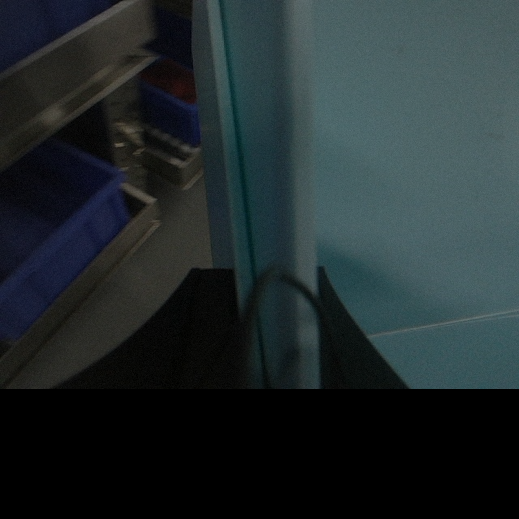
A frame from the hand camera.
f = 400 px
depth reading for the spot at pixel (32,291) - 77.3 cm
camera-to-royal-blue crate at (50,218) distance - 91.5 cm
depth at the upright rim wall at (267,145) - 8.5 cm
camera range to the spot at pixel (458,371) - 21.9 cm
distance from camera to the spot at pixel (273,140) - 8.2 cm
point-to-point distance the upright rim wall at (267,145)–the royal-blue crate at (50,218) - 95.4 cm
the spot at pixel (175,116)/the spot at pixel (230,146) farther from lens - the spot at pixel (175,116)
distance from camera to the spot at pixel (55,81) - 49.5 cm
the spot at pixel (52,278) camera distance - 81.8 cm
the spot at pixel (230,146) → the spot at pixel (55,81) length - 47.0 cm
